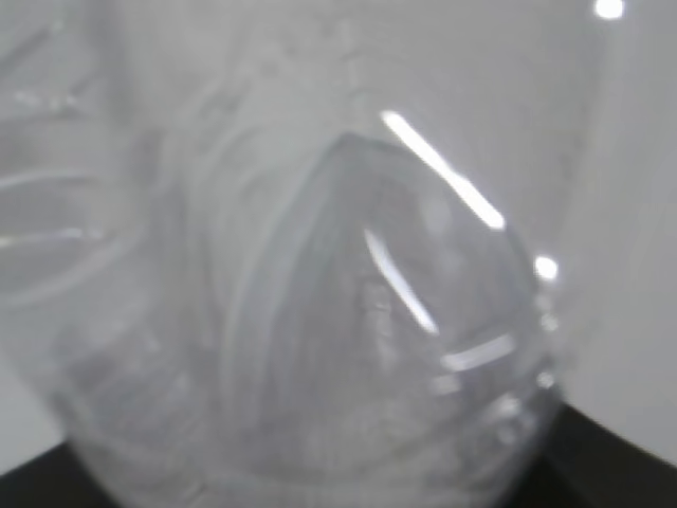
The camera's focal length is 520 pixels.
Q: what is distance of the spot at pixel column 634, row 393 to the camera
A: 0.274 meters
